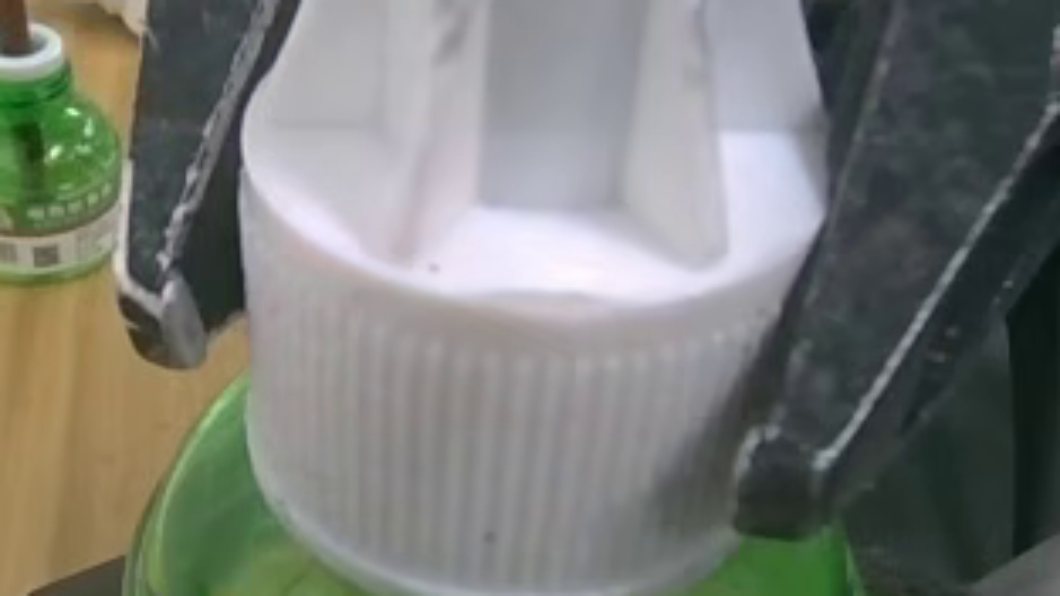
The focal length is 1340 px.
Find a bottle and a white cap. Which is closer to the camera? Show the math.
Bottle: at (32, 167), depth ≈ 28.3 cm
White cap: at (536, 123), depth ≈ 5.4 cm
Depths: 5.4 < 28.3
Closer: white cap
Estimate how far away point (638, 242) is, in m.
0.054
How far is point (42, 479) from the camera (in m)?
0.252
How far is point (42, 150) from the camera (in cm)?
28.2
